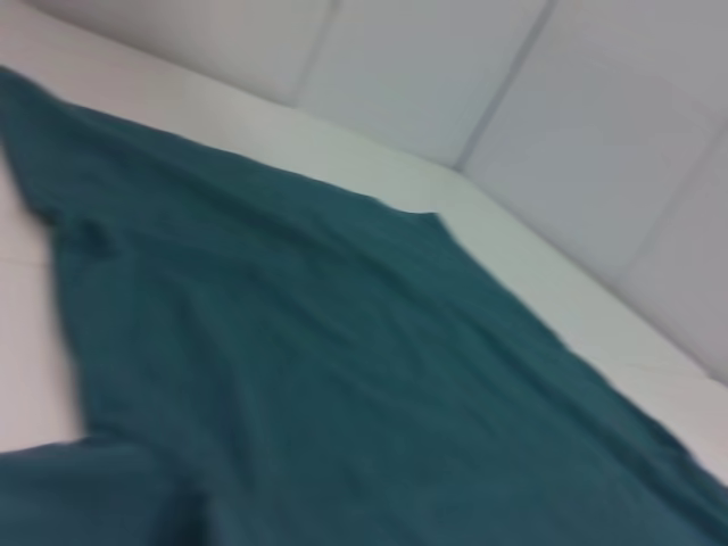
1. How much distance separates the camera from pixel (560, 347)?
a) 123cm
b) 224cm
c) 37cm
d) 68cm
d) 68cm
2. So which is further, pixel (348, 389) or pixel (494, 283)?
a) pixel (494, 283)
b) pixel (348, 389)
a) pixel (494, 283)
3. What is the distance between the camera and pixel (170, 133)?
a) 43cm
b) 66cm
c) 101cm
b) 66cm
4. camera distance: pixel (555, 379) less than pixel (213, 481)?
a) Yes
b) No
b) No
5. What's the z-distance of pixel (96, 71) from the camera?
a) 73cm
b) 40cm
a) 73cm
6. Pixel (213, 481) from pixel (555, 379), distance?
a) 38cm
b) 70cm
a) 38cm
